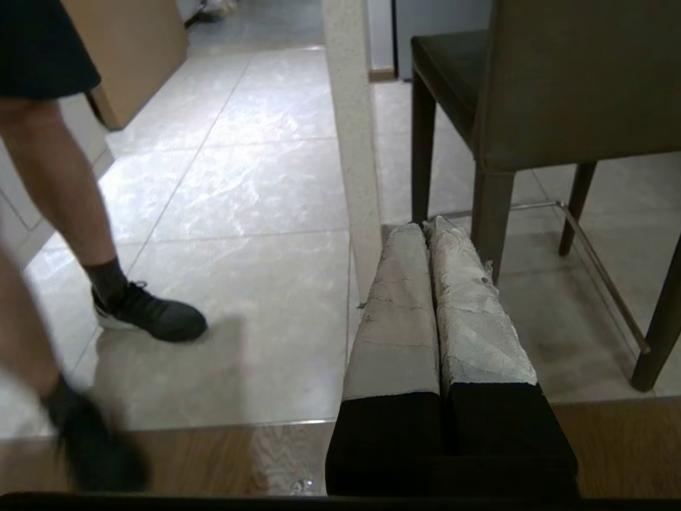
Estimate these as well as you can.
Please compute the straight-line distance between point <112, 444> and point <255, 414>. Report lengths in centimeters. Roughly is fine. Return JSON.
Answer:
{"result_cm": 25}
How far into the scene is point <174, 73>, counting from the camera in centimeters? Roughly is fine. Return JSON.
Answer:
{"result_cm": 255}
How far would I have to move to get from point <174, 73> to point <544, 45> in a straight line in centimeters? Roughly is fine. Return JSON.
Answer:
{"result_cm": 251}
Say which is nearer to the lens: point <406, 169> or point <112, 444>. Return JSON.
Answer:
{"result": "point <112, 444>"}
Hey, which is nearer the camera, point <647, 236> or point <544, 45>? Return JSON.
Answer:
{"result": "point <544, 45>"}
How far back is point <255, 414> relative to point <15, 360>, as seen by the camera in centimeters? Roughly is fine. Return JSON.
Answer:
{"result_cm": 14}
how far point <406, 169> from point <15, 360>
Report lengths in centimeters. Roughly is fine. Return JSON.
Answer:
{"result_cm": 119}
